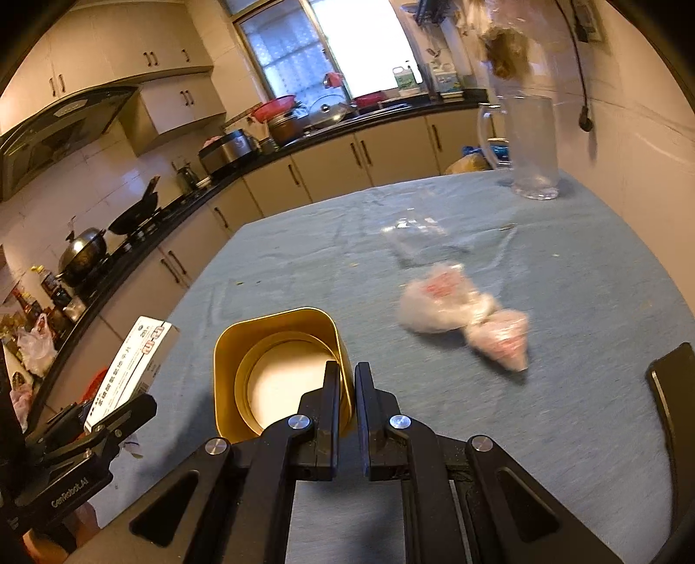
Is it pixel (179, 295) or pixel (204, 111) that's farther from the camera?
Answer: Pixel (204, 111).
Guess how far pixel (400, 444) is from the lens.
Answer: Roughly 2.8 inches.
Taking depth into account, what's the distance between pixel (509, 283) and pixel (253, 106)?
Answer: Roughly 82.4 inches.
